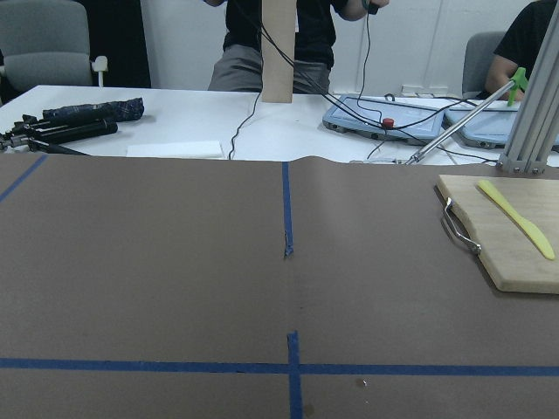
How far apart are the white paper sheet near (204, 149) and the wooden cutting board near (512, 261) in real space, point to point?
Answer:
67.9cm
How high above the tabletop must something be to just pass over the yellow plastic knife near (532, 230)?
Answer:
2.9cm
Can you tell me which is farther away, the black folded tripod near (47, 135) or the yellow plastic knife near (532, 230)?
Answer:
The black folded tripod
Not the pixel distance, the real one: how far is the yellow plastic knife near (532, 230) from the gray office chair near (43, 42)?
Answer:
231.9cm
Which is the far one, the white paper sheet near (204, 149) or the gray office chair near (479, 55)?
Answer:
The gray office chair
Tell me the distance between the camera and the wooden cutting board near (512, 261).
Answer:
46.2cm
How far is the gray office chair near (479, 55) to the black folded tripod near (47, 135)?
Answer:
166.2cm
